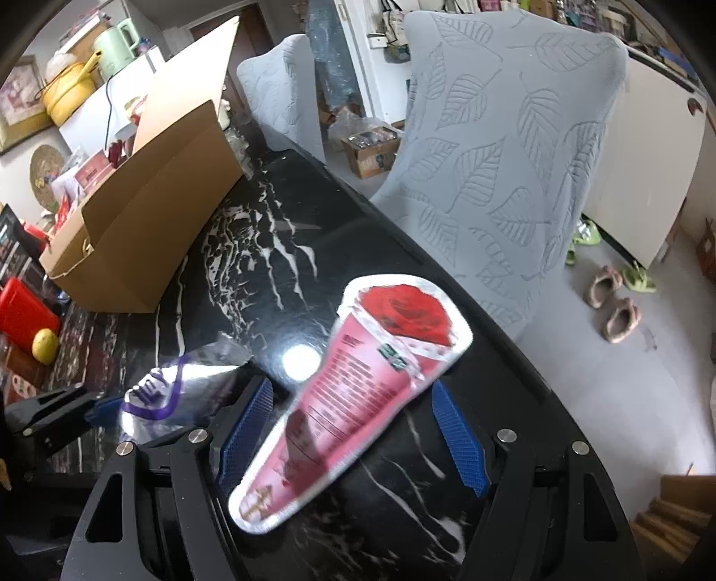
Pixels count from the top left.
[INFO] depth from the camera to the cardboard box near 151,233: 200 mm
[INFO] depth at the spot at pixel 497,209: 381 mm
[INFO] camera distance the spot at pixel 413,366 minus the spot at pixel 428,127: -314 mm
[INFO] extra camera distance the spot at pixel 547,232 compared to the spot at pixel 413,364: 203 mm
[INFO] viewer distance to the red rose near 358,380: 123 mm
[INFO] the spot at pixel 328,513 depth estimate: 98 mm
